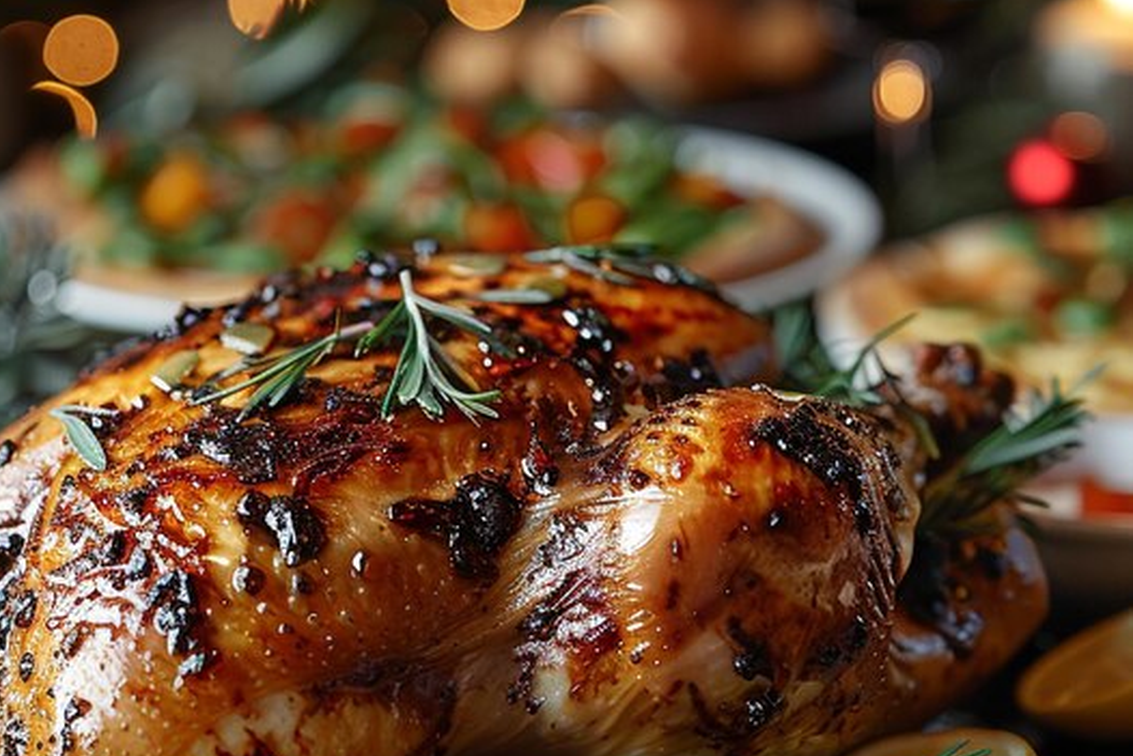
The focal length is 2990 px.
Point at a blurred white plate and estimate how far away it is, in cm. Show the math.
Position in the image: (696, 149)
Opposite edges: (63, 304), (871, 201)
Size in the image = √((871 - 63)² + (304 - 201)²) = 815 px
True size ≈ 29.1 cm
Depth = focal length × true size / size in the image = 2990 × 29.1 / 815 = 106.8 cm
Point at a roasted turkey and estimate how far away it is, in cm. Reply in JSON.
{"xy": [410, 606], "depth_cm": 64.6}
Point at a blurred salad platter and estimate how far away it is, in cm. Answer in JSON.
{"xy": [431, 194], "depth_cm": 103.2}
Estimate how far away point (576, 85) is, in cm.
126.5
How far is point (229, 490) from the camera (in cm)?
64.9
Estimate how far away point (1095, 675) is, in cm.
71.6
